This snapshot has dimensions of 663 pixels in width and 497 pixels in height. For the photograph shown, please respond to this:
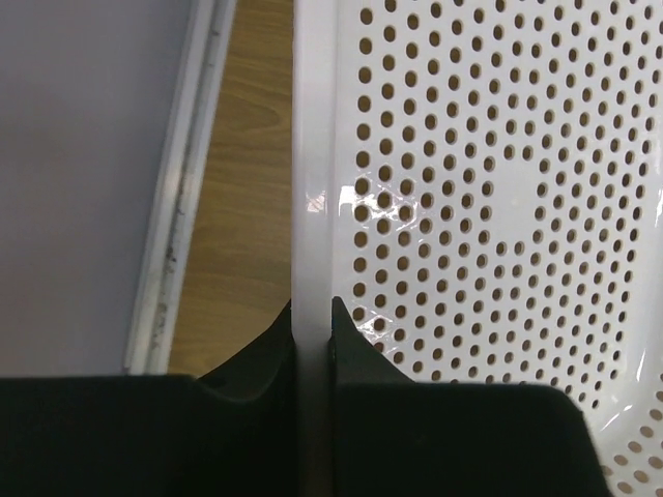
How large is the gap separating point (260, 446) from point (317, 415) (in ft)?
0.11

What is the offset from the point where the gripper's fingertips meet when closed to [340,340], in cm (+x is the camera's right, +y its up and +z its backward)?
(0.7, -0.5, 5.0)

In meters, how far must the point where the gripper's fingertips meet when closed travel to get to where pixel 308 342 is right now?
0.05

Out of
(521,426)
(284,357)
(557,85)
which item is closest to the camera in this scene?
(521,426)

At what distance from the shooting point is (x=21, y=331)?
268 mm

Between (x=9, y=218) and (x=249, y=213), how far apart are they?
0.507 feet

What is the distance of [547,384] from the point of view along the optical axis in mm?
33

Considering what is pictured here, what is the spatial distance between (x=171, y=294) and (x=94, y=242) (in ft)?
0.20

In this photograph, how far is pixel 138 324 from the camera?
26.3cm

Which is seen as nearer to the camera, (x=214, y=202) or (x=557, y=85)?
(x=557, y=85)

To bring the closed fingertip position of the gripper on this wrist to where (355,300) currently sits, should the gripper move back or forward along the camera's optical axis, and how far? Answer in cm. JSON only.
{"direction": "forward", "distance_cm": 2.3}

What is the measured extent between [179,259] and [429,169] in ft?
0.54

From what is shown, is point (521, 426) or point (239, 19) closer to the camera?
point (521, 426)

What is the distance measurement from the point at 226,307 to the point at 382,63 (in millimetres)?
170

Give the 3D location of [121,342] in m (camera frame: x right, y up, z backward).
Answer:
(-0.140, -0.058, -0.265)

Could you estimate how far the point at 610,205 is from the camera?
0.677 feet

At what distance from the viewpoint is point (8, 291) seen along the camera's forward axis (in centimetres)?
26.4

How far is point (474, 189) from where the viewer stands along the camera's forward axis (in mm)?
183

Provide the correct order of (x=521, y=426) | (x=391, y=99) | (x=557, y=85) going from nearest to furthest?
(x=521, y=426), (x=391, y=99), (x=557, y=85)

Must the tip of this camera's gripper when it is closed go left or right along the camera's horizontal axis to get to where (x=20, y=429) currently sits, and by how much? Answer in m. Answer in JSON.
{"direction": "left", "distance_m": 0.019}

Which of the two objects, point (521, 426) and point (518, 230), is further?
point (518, 230)

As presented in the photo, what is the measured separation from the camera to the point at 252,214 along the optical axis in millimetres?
251

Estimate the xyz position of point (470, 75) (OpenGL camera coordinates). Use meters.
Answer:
(0.058, 0.077, -0.172)

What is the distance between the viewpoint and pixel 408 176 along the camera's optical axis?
0.17 metres

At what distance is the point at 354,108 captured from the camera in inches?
6.27

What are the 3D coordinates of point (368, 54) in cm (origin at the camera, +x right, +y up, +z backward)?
(1.3, 7.8, -15.7)

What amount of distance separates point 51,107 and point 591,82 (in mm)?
297
